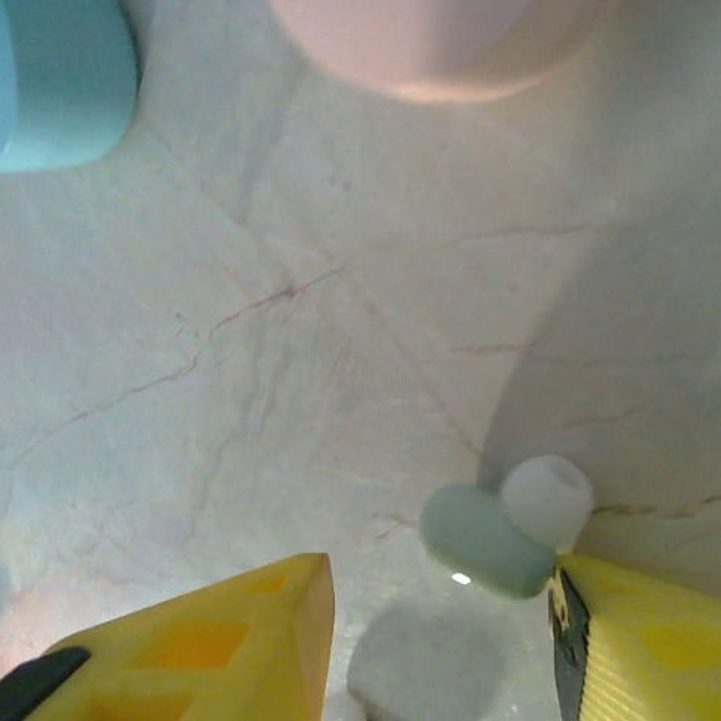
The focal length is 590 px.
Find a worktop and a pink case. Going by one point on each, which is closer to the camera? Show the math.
Worktop: at (259, 301), depth ≈ 11.3 cm
Pink case: at (424, 38), depth ≈ 5.6 cm
Comparison: 5.6 < 11.3
Closer to the camera: pink case
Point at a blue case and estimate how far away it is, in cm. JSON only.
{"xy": [41, 75], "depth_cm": 9.6}
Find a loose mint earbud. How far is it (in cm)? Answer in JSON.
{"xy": [484, 544], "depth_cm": 9.0}
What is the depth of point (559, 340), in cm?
8.3
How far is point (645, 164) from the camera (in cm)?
7.1
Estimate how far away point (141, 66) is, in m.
0.113
